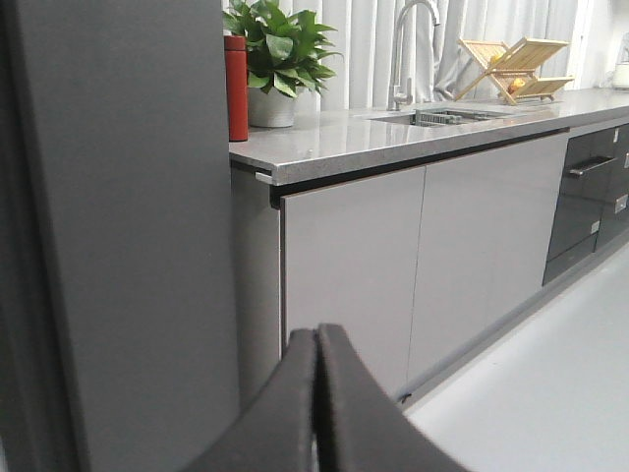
(1) Give me the depth of the plant at pixel [280, 54].
Solution: approx. 114.9 centimeters
(2) Checking: how far is the red bottle at pixel [237, 88] from my camera right now?
Solution: approx. 104.1 centimeters
(3) Is the distance from the camera to the spot at [98, 181] smaller than the distance from the camera to the spot at [530, 436]?
Solution: yes
